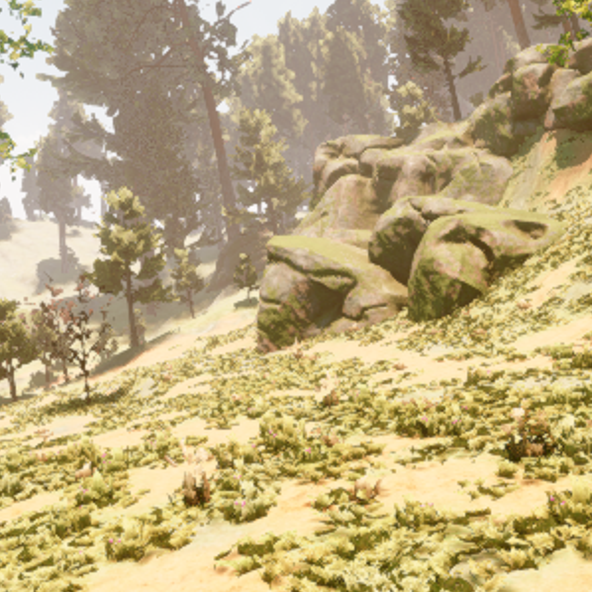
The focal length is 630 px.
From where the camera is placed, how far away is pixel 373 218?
39553 mm

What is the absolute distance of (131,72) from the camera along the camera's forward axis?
238 feet

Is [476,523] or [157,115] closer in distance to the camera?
[476,523]

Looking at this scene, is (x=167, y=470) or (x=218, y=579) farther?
(x=167, y=470)

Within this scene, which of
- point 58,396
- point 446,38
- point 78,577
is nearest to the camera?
point 78,577

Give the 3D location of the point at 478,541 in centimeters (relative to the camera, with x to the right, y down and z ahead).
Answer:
(167, 226, 639)

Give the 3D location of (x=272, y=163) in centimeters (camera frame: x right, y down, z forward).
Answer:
(-253, -1333, 6164)

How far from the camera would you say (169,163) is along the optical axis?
2726 inches

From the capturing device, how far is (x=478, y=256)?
2388cm

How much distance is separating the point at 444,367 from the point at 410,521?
9382mm

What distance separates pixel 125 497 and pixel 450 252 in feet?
55.3

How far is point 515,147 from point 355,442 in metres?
26.4

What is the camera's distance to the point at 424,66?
44067mm

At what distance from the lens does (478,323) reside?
67.7ft

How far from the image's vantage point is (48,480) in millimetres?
11256

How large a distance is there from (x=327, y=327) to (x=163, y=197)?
146 feet

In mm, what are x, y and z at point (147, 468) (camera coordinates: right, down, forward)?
(-2736, 3059, 11637)

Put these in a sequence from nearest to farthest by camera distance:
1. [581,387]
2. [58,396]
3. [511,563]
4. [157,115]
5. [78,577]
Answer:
[511,563], [78,577], [581,387], [58,396], [157,115]

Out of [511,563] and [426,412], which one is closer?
[511,563]

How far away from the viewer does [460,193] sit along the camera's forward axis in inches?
1347

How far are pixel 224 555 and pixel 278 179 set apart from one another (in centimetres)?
6102

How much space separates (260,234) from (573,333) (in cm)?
5800

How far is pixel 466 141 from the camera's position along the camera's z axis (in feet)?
118
